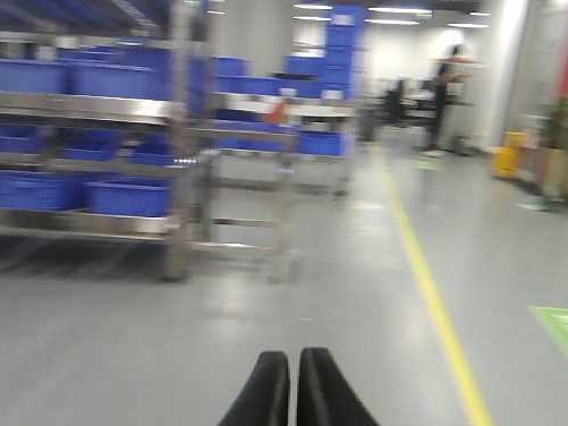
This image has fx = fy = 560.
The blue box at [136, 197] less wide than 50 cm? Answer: yes
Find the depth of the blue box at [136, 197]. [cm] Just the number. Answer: 266.6
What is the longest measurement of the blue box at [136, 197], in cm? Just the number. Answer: 37.3
